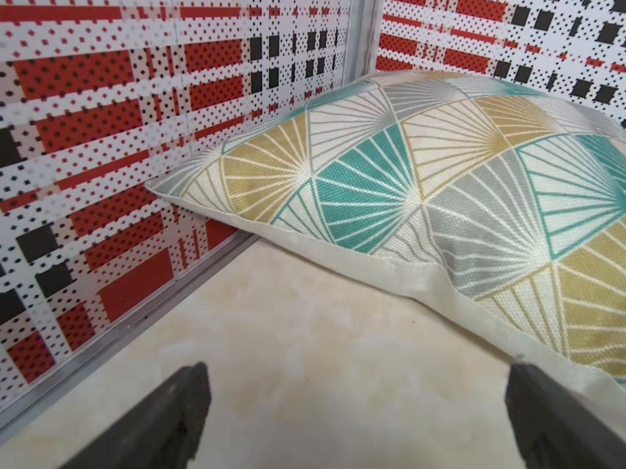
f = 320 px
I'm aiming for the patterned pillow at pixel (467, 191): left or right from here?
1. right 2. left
1
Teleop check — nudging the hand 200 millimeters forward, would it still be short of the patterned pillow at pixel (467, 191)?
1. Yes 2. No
2
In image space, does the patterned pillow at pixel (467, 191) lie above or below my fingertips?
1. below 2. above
2
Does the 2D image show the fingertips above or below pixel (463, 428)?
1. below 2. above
2
